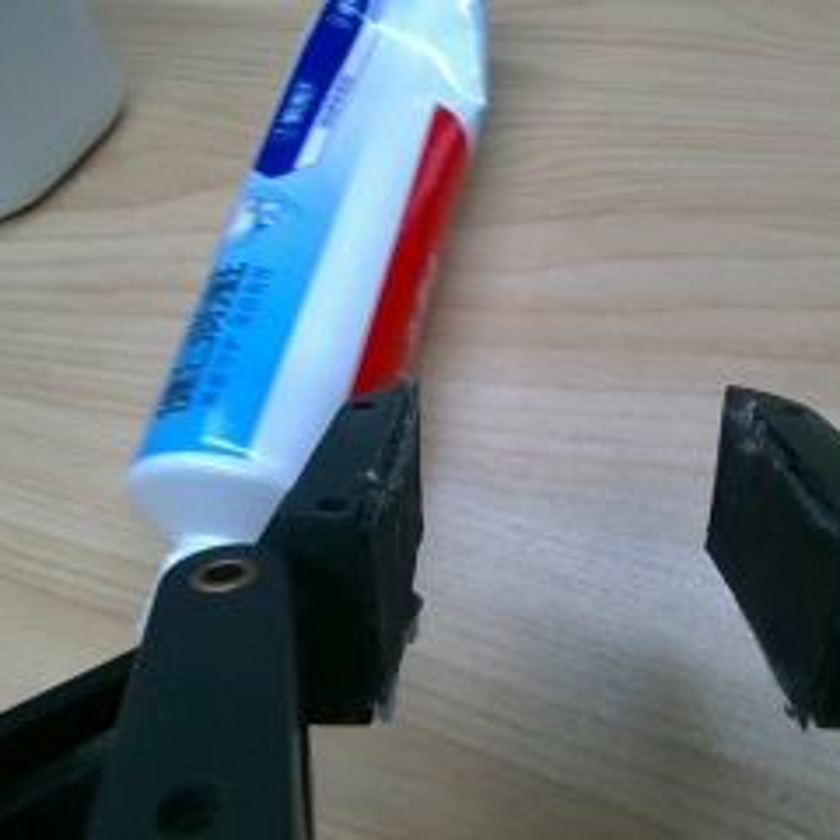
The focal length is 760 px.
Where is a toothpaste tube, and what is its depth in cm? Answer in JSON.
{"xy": [302, 327], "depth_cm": 12.7}
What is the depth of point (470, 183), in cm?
19.9
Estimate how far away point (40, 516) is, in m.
0.15
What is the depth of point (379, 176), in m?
0.15
